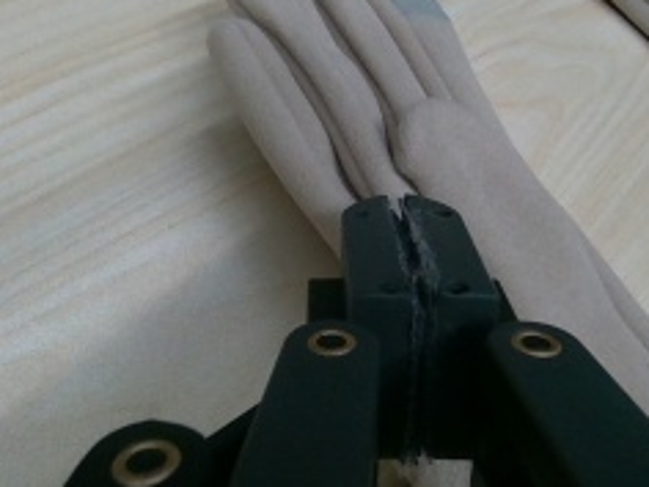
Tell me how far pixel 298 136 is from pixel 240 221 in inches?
1.03

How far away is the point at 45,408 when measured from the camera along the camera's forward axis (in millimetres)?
120

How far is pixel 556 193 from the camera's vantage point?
0.558ft

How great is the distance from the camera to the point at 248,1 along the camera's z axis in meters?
0.160

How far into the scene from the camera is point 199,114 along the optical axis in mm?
154

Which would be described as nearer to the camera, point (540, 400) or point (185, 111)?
point (540, 400)

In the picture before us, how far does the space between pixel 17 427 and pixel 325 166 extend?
0.263 feet

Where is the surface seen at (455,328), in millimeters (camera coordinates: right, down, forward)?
(17, 11, 78)

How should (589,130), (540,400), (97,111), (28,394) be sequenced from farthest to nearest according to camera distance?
(589,130) > (97,111) > (28,394) > (540,400)

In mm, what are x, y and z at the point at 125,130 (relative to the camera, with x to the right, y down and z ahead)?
(-49, -28, 148)

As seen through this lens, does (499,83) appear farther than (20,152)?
Yes

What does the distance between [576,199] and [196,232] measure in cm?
10.8

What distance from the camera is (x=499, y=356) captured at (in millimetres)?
69

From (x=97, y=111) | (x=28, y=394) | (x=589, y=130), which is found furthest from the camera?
(x=589, y=130)

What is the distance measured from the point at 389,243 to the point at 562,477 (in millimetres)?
43

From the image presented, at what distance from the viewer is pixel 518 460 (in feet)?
0.216

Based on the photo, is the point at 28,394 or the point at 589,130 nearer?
the point at 28,394

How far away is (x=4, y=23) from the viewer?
0.500ft

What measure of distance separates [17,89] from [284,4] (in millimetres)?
71

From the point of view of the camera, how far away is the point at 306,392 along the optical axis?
6.4 centimetres

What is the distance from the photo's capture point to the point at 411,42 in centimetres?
16.7

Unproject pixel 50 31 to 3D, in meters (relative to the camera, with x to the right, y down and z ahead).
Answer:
(-0.071, -0.055, 0.154)
